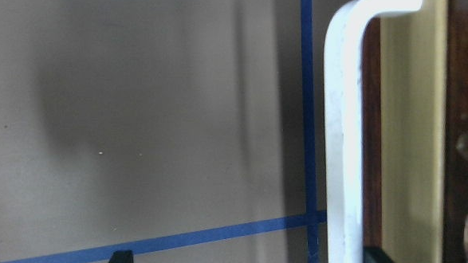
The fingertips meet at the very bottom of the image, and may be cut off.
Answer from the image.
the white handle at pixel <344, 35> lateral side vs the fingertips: right
